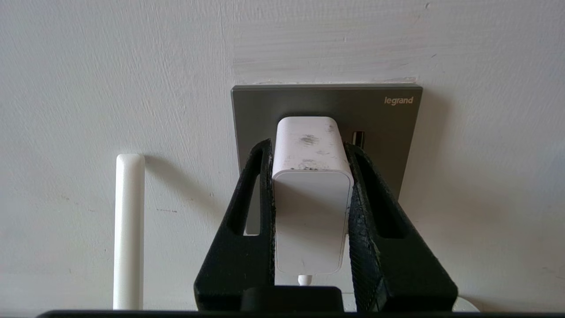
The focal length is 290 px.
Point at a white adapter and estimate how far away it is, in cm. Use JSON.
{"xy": [312, 179], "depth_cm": 10.1}
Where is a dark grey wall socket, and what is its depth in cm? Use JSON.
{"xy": [371, 108], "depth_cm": 12.9}
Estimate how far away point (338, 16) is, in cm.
11.9
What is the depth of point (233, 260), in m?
0.07
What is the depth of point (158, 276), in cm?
19.3
